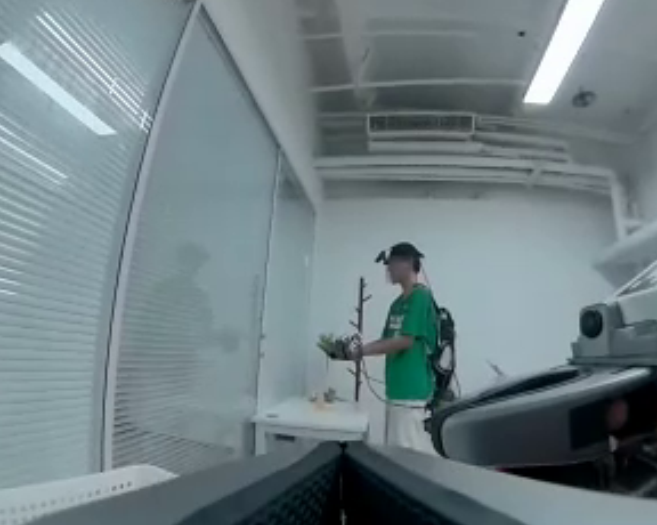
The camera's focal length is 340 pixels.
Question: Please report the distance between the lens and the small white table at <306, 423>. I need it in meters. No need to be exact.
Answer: around 1.62m

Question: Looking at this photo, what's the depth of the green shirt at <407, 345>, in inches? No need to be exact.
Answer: around 70in

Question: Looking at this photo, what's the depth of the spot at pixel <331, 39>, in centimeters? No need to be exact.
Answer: around 241cm

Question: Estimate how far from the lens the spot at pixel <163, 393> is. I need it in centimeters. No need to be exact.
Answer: around 101cm

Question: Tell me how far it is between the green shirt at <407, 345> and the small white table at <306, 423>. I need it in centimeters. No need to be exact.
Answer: around 66cm

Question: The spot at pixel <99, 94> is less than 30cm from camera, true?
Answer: no

